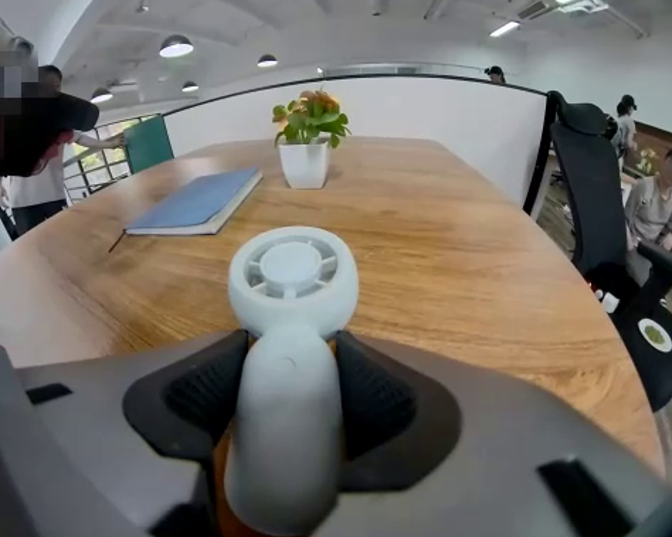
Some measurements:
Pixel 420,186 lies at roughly 315mm from the camera.
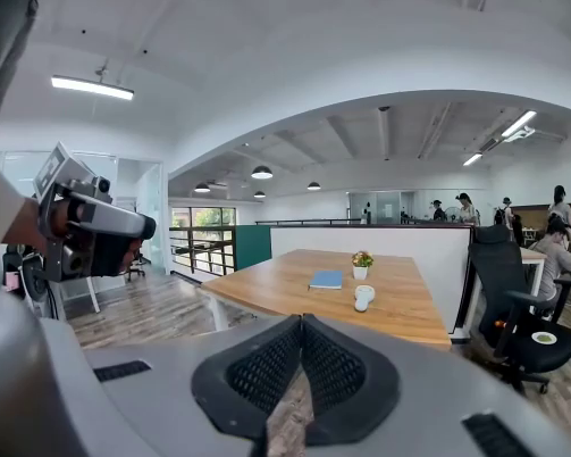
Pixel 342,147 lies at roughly 5504mm from the camera.
